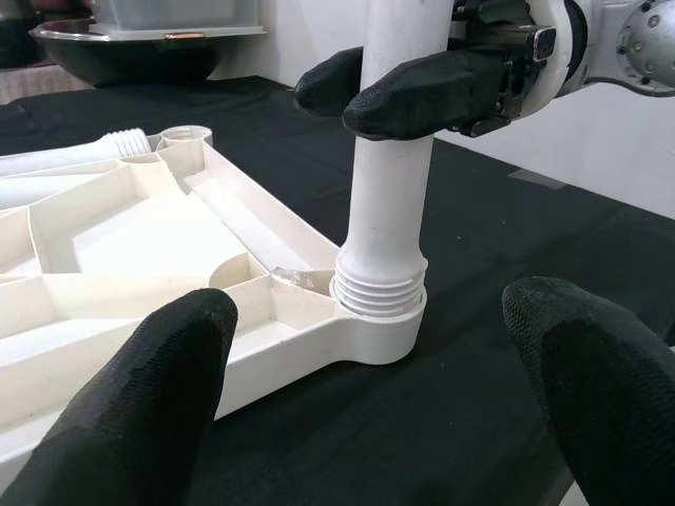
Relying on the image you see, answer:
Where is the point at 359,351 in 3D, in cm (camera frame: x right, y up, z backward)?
(1.1, -5.3, -24.5)

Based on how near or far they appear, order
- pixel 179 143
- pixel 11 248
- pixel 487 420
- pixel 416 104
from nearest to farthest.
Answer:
pixel 416 104
pixel 487 420
pixel 11 248
pixel 179 143

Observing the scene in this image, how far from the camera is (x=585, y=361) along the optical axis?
0.239ft

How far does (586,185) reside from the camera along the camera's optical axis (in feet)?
1.671

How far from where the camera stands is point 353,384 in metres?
0.239

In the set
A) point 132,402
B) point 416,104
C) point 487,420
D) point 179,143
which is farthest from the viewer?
point 179,143

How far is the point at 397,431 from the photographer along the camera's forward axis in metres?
0.218

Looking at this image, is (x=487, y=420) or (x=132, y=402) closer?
(x=132, y=402)

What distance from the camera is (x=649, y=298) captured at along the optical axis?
1.111ft

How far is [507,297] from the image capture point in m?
0.101

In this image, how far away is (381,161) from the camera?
0.202 meters

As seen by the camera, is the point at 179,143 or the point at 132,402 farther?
the point at 179,143

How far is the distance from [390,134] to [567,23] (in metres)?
0.113

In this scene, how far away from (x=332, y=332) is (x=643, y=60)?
215 millimetres

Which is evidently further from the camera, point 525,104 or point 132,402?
point 525,104

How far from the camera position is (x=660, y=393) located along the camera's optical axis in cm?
6.2

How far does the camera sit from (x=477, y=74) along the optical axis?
0.176 m

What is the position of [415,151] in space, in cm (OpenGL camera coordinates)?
(3.5, 5.1, -20.0)

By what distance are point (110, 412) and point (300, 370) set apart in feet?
0.567

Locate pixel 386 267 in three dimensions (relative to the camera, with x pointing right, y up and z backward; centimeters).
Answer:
(2.5, -0.4, -22.9)

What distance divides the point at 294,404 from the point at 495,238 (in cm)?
26.6

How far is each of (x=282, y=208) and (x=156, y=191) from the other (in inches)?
5.14

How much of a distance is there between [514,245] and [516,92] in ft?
0.750
